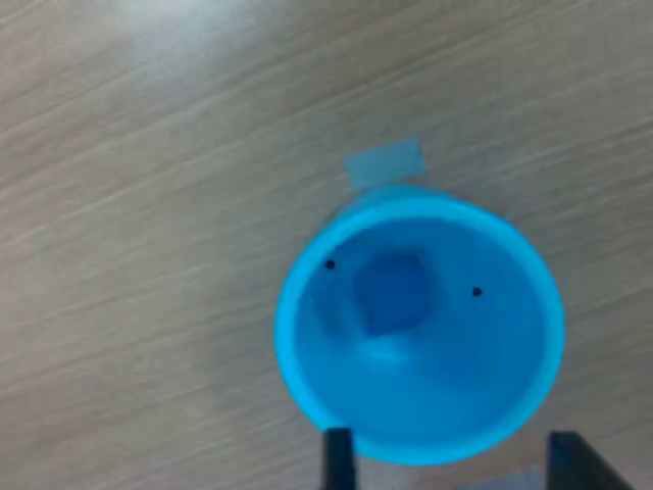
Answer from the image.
I'd like to know the width of the blue tape scrap at (x=382, y=165).
Answer: Approx. 0.6in.
Longest side of the blue tape scrap at (x=382, y=165) — how long?
Answer: Approx. 1.3in.
Give me the range from the camera to the blue tape scrap at (x=382, y=165).
Answer: Approx. 10.8in.
